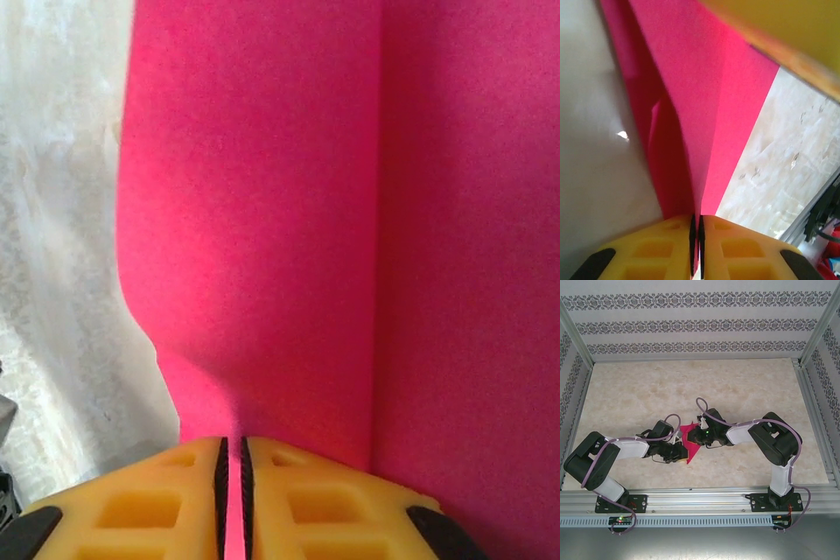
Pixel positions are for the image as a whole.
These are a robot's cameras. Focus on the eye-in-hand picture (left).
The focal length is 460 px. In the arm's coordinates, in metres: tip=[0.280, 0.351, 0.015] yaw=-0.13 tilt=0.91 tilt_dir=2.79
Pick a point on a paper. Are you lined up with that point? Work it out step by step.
Paper: pixel (325, 212)
Spot straight below the gripper: (263, 444)
Error right in the image ≈ 0.015 m
Error up in the image ≈ 0.050 m
Image right, in the arm's axes = (cos(yaw), sin(yaw)) = (cos(-0.13), sin(-0.13)) = (0.992, -0.130)
Image up, in the arm's axes = (-sin(yaw), cos(yaw)) = (0.130, 0.992)
Move = error right · image right + error up · image up = 0.015 · (0.992, -0.130) + 0.050 · (0.130, 0.992) = (0.021, 0.048) m
Goal = tip + move = (0.280, 0.351) + (0.021, 0.048) = (0.301, 0.399) m
Distance to move = √(0.021² + 0.048²) = 0.052 m
Lined up (within 0.02 m)? 0.052 ≥ 0.02, so no
